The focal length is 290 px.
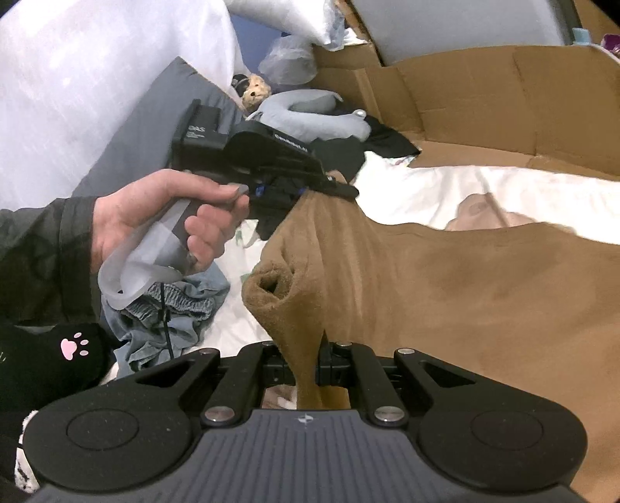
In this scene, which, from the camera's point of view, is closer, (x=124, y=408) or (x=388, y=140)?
(x=124, y=408)

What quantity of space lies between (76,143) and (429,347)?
0.91 metres

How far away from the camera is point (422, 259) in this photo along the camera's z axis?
36.0 centimetres

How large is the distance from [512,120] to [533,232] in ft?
0.93

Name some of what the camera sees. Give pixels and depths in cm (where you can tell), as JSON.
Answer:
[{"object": "blue denim garment", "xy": [181, 305], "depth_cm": 48.5}, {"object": "brown fleece garment", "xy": [445, 286], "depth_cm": 31.9}, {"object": "white bed sheet", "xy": [484, 185], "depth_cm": 39.7}, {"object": "small plush toy", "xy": [254, 91], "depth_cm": 69.8}, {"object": "grey neck pillow", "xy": [310, 112]}]

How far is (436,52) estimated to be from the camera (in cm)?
45.0

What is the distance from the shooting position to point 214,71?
65.4 centimetres

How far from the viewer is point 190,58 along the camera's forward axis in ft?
2.04

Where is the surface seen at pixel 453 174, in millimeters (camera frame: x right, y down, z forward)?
(266, -161, 458)

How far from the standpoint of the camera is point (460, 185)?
16.89 inches

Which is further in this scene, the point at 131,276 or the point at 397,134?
the point at 397,134

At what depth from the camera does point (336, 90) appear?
71.0 centimetres

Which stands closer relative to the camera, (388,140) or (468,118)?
(468,118)

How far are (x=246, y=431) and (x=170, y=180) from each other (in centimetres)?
21.1

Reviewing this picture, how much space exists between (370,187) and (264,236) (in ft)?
0.81

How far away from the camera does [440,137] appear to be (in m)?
0.60

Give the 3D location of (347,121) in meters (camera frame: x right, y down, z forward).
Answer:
(0.092, -0.327, 0.603)

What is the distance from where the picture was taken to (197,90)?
62.2cm
